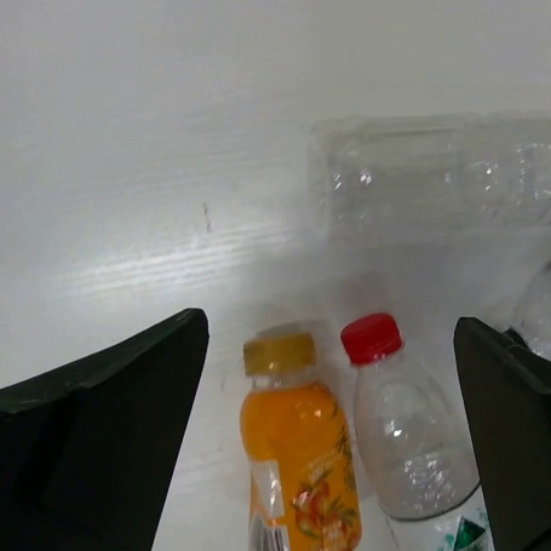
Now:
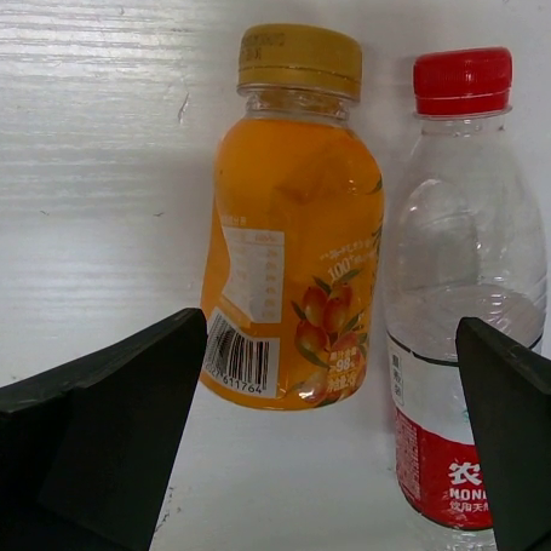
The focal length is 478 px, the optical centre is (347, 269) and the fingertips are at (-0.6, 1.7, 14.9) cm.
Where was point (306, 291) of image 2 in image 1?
[297, 492]
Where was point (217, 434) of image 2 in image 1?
out of view
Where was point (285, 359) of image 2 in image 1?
[292, 538]
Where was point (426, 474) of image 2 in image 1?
out of view
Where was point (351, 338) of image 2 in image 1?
[336, 515]
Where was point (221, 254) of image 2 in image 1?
[250, 476]
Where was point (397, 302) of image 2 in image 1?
[374, 480]
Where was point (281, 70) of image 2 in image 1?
[264, 365]
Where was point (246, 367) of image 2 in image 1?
[271, 547]
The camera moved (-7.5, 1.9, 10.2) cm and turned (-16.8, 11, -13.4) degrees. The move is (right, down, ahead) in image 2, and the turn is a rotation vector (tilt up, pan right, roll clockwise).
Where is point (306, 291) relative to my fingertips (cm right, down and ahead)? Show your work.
In image 1: (297, 492)
Lens distortion: small
Corrected for the turn = (297, 492) rotated by (16.8, -11, 13.4) degrees = (176, 318)
Shift in x = 176 - 306 = -130 px
Pixels from centre = 176 - 347 = -171 px
Depth = (focal length * move right - pixels from centre * move ahead) / shift = (478 * (-7.5) - (-171) * 10.2) / (-130) = (-3585 - (-1744.2)) / (-130) = -1840.8 / (-130) = 14.2 cm
Right of the camera = (x - centre x) * depth / focal length = (306 - 347) * 14.2 / 478 = -1.2 cm
Down from the camera = (y - centre y) * depth / focal length = (291 - 269) * 14.2 / 478 = 0.7 cm
Offset = (right, down, depth) - fingertips = (-1.2, 0.7, 14.2) - (-0.6, 1.7, 14.9) = (-0.6, -1.0, -0.7) cm
Between the fingers? maybe
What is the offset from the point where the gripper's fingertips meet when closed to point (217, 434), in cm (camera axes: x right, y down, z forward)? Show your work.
In image 1: out of view, so can't triangulate
Depth by eye ~ 22.9 cm
Right of the camera = (x - centre x) * depth / focal length = (217 - 347) * 22.9 / 478 = -6.2 cm
Down from the camera = (y - centre y) * depth / focal length = (434 - 269) * 22.9 / 478 = 7.9 cm
Offset = (right, down, depth) - fingertips = (-6.2, 7.9, 22.9) - (-0.6, 1.7, 14.9) = (-5.6, 6.2, 8.0) cm
Between the fingers? no
